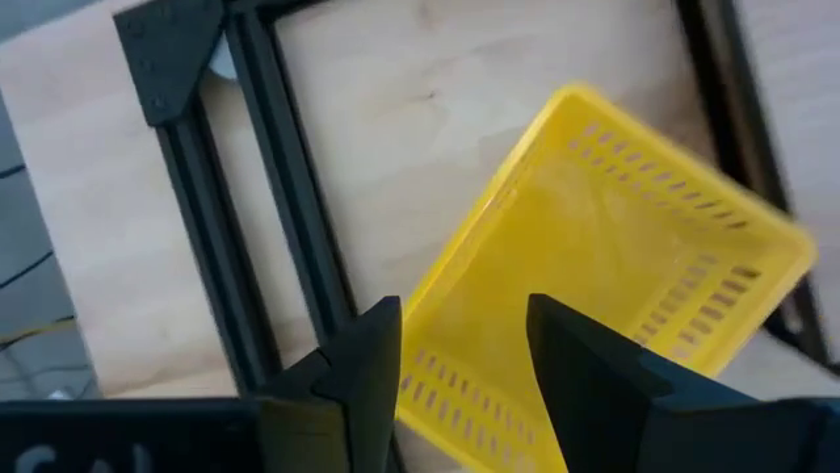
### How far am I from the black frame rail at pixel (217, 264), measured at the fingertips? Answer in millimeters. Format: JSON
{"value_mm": 175}

